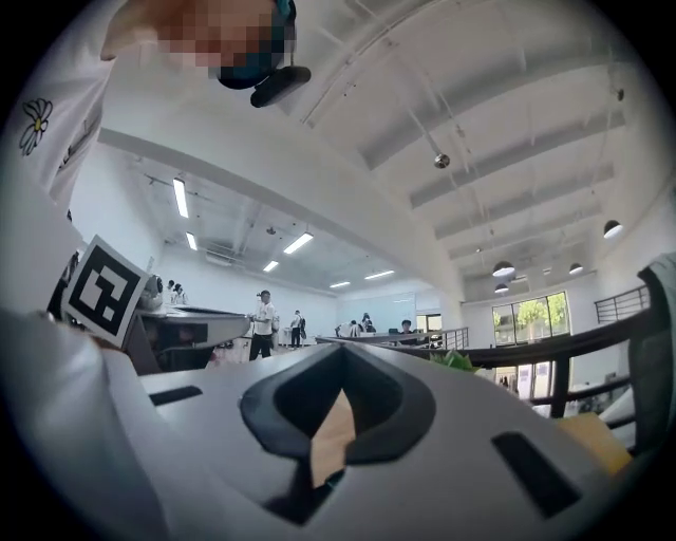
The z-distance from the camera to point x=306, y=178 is 5.1 feet.
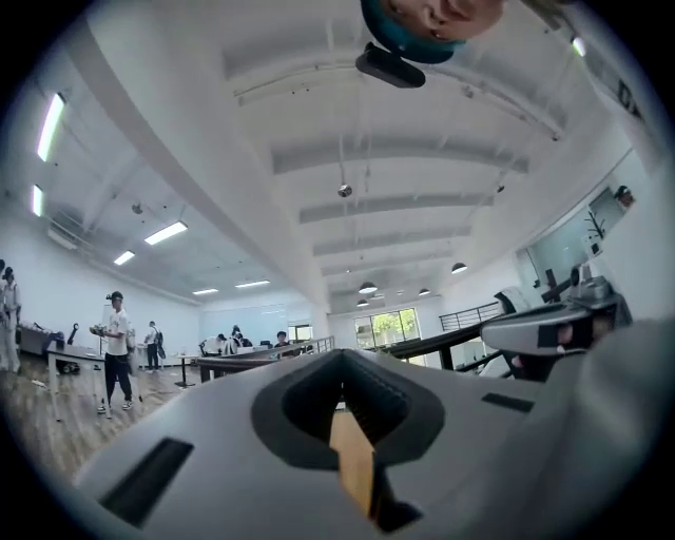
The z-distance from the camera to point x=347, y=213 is 11.5 feet.
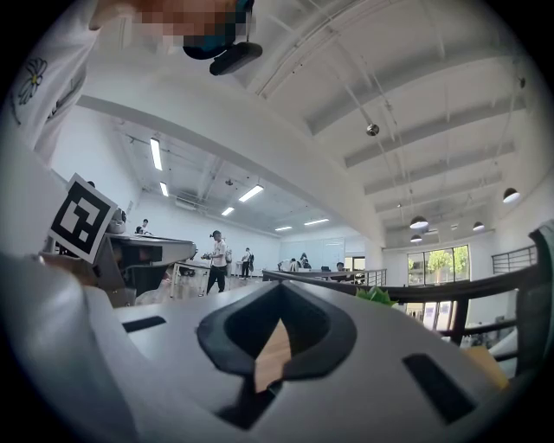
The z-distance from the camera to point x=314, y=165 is 7.3 feet.
